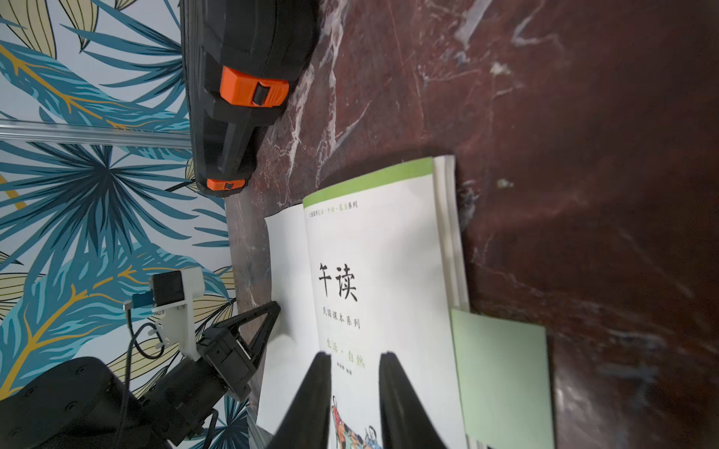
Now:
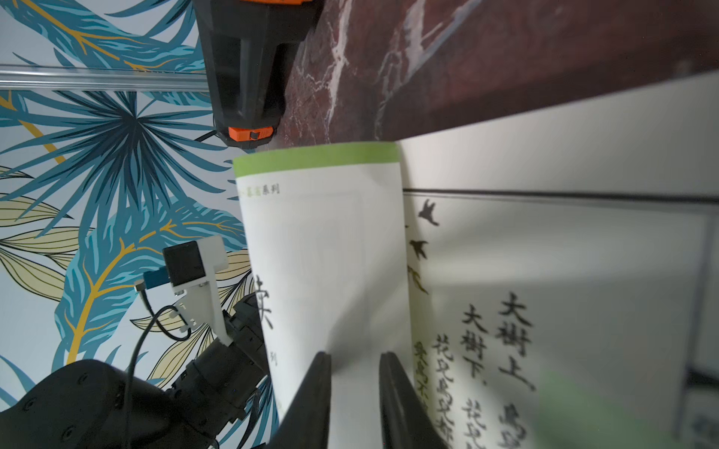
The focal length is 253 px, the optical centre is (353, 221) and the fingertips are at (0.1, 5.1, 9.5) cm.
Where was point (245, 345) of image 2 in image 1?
[213, 357]
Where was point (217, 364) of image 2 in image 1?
[185, 377]
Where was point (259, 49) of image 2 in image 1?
[241, 129]
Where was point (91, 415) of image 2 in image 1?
[90, 394]
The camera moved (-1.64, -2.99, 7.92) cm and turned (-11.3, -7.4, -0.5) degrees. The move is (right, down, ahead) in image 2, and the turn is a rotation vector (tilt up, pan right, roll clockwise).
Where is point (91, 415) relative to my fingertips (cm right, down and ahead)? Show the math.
Same point in image 1: (90, 394)
Lens distortion: small
With the camera's turn undone = (90, 394) rotated by (11.3, 7.4, 0.5) degrees = (169, 314)
Disparity in y = 314 - 415 = -101 px
Pixels from centre = 314 - 221 = 93 px
Depth = (focal length × move down - pixels from centre × move ahead) / disparity = (253 × (-2.99) - 93 × 7.92) / (-101) = (-756.47 - 736.56) / (-101) = -1493.03 / (-101) = 14.8 cm
Right of the camera ≈ -15.4 cm
Down from the camera ≈ 10.7 cm
Offset = (right, down, depth) - fingertips = (-15.4, 10.7, 14.8) - (0.1, 5.1, 9.5) = (-15.5, 5.6, 5.3) cm
Is that point where the fingertips would close? no
